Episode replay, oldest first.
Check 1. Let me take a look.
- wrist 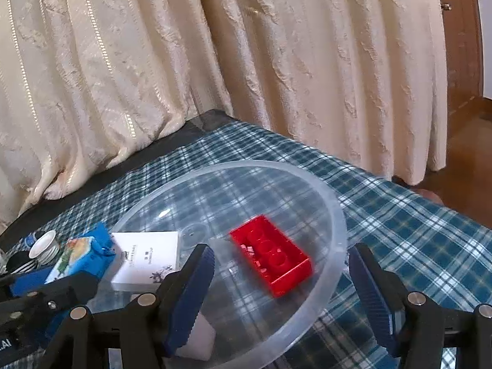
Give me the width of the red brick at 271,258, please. 32mm
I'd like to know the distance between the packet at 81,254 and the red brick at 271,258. 128mm
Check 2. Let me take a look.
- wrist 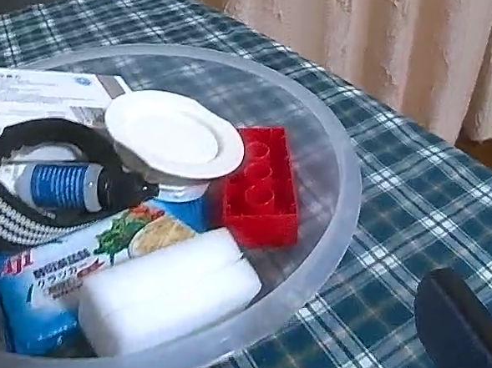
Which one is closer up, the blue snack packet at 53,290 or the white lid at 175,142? the blue snack packet
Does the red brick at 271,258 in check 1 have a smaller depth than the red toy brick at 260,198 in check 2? yes
